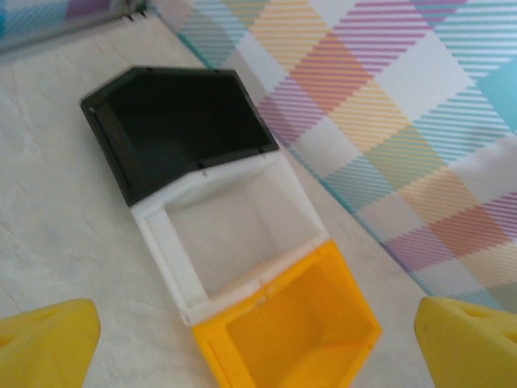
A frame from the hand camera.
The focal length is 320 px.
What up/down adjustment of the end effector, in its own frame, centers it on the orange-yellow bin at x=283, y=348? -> Down by 24.1 cm
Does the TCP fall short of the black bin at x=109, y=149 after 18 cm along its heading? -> Yes
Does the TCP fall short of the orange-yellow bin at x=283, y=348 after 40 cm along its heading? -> No
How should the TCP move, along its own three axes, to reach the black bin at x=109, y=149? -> Left by 13.8 cm, down by 2.1 cm, forward by 22.3 cm
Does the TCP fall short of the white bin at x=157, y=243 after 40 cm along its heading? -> No
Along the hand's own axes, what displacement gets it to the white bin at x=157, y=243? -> Left by 8.8 cm, down by 9.5 cm, forward by 17.3 cm
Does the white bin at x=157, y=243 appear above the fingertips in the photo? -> Yes
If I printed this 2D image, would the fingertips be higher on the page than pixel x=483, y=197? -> No
